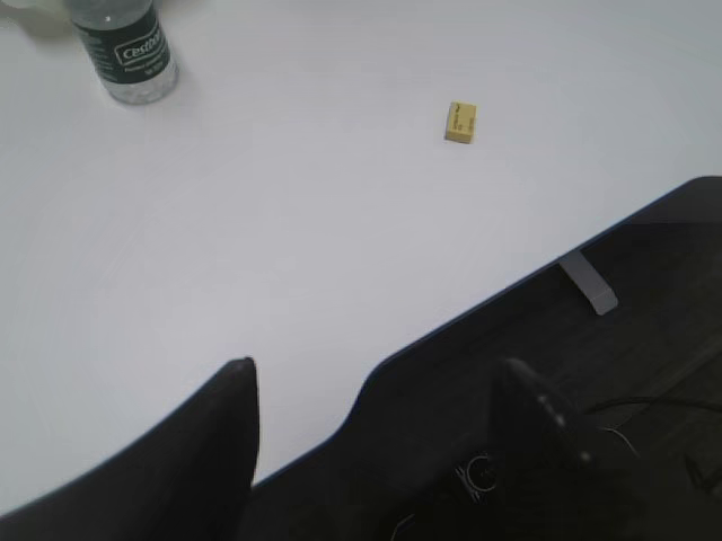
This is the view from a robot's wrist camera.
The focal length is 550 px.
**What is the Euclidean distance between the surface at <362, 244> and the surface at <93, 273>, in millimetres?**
184

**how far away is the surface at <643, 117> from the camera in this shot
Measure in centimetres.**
47.4

